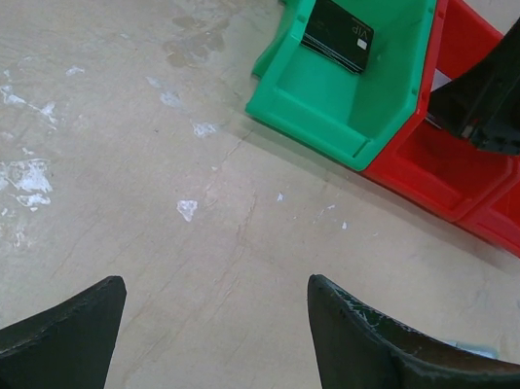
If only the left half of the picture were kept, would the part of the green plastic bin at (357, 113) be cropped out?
Yes

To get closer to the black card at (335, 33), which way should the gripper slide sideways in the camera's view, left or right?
Right

